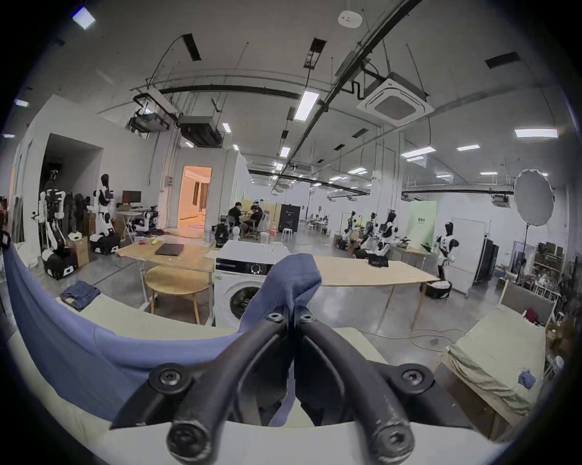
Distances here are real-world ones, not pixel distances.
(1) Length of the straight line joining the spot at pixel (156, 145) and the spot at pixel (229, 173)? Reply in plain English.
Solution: About 9.5 feet apart.
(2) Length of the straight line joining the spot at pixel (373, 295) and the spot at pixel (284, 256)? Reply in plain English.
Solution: About 7.2 feet apart.
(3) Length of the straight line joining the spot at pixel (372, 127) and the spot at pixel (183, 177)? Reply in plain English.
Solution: About 25.0 feet apart.
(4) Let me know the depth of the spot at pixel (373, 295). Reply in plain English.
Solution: Maybe 8.8 feet.
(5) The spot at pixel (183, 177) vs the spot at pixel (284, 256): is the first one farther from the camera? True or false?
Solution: True.
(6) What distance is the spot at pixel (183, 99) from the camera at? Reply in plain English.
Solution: Estimated at 12.5 feet.
